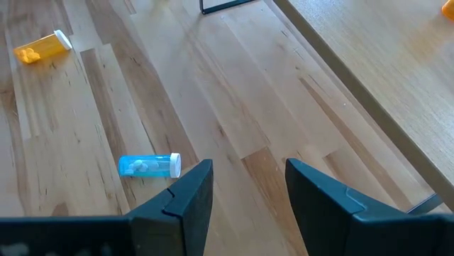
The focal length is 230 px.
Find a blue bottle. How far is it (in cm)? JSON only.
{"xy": [150, 165], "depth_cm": 24.8}
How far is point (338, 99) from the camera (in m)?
0.320
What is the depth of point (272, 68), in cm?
33.8
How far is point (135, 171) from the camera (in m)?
0.247
